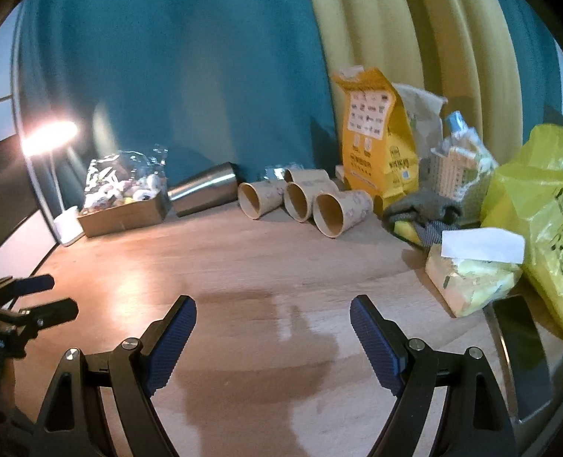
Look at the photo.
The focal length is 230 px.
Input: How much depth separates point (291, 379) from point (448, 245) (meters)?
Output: Just about 0.030 m.
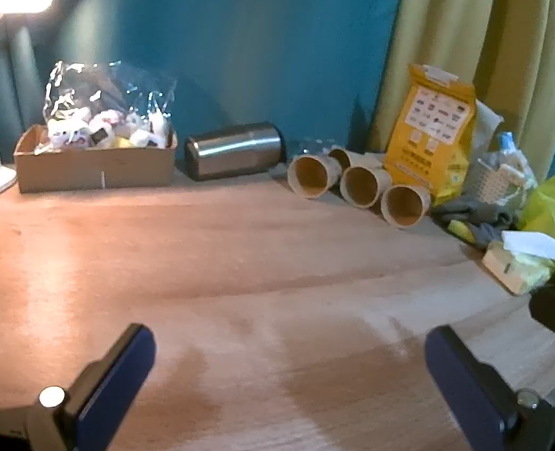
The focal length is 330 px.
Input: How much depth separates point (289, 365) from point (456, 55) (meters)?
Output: Just about 0.334 m.
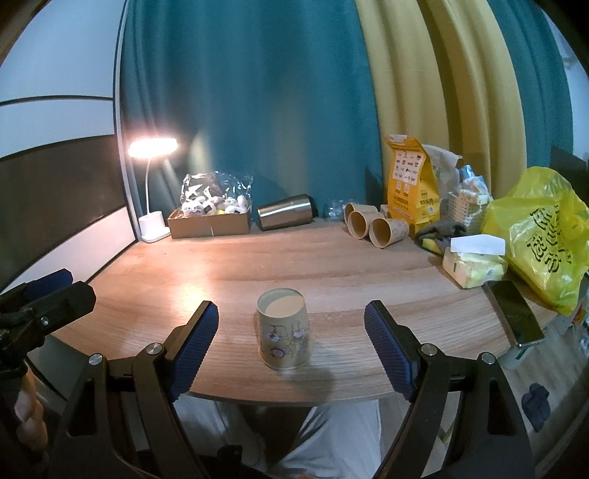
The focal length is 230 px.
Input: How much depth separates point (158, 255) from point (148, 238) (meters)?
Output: Just about 0.083 m.
